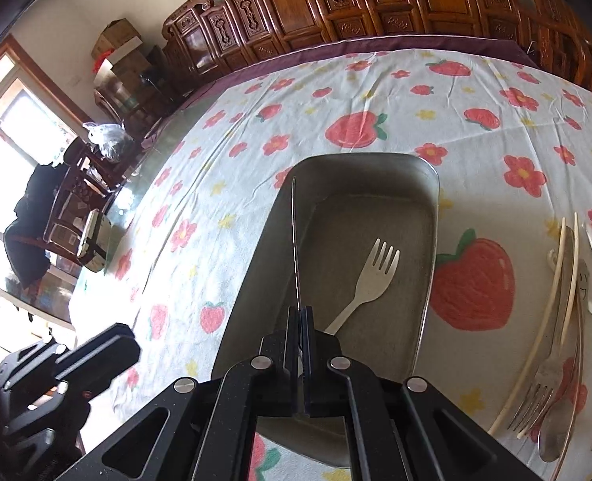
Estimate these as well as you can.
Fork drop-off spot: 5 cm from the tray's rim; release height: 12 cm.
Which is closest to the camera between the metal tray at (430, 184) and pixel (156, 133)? the metal tray at (430, 184)
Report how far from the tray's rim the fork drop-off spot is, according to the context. The fork drop-off spot is 5 cm from the tray's rim.
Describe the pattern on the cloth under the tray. The cloth is white with red strawberries, red flowers and small yellow shapes.
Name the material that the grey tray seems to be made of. Metal, probably steel
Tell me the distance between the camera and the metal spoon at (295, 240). 217 millimetres
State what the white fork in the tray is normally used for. It is normally used for picking up and eating food.
